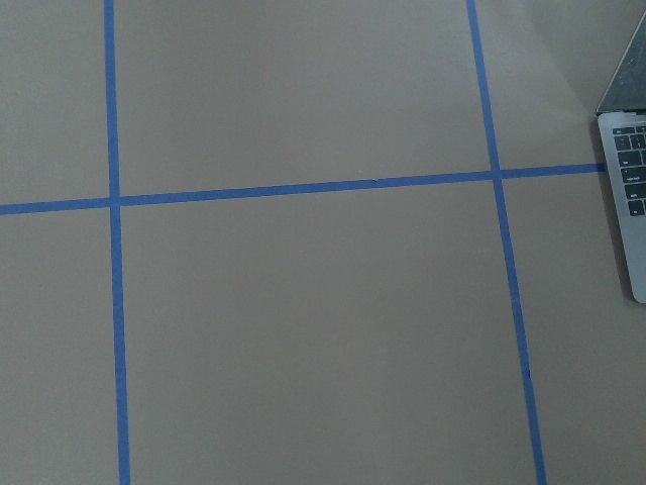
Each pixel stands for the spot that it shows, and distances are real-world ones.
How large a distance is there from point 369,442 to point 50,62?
1.682 feet

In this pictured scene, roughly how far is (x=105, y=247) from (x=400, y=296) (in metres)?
0.304

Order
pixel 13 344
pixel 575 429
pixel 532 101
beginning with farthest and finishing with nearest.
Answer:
1. pixel 532 101
2. pixel 575 429
3. pixel 13 344

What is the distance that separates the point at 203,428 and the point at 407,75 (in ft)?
1.405

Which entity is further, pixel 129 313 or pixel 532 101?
pixel 532 101

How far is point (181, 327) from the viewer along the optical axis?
466 millimetres

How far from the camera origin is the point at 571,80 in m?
0.537

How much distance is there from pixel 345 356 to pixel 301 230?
0.446ft

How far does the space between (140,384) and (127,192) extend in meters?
0.192

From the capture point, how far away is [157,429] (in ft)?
1.481

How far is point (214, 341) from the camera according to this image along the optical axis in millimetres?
467

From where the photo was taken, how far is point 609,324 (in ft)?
1.641

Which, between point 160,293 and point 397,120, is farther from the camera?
point 397,120

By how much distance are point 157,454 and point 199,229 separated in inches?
8.68

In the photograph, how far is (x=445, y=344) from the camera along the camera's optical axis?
484 mm

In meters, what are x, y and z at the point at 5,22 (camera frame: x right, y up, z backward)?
(-0.338, 0.236, -0.494)

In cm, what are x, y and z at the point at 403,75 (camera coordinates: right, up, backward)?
(8.9, 18.8, -52.2)

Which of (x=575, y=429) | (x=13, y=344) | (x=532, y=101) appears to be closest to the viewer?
(x=13, y=344)

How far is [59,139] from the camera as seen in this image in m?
0.482

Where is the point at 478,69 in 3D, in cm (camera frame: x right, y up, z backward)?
(17.6, 19.8, -53.0)

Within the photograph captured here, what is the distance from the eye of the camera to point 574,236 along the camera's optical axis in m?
0.511

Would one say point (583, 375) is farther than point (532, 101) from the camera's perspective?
No

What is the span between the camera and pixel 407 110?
51.6 cm
